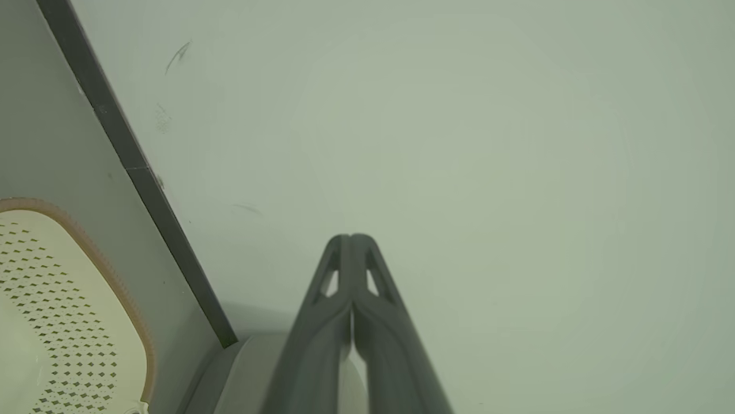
From the camera's viewpoint, the farther of the spot at pixel (232, 221) and the spot at pixel (632, 97) is the spot at pixel (232, 221).
The depth at the spot at pixel (406, 201) is 23.7 in.
From the spot at pixel (661, 314) to the spot at pixel (288, 71) it is 28.2 in.
In this image, the depth of the spot at pixel (218, 189) is roughly 24.8 in.
Along the camera's viewing axis, the spot at pixel (293, 176) is 23.5 in out.
Weighing the spot at pixel (661, 314) against the spot at pixel (288, 71) for camera distance, the nearer is the spot at pixel (288, 71).
The direct distance between the spot at pixel (406, 201) and the spot at pixel (218, 189) works out to 12.1 in.
